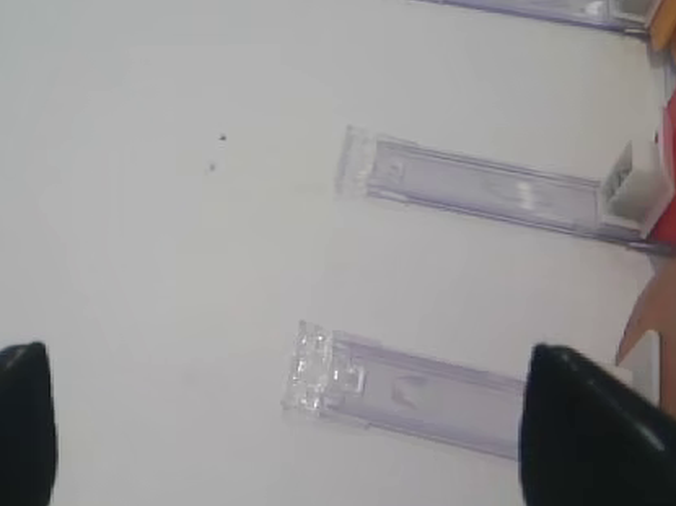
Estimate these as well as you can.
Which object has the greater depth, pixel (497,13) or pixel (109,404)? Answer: That's pixel (497,13).
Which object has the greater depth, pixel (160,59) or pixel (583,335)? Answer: That's pixel (160,59).
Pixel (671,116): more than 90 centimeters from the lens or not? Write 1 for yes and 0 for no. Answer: 0
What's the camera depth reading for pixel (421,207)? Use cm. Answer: Somewhere near 39.2 centimeters.
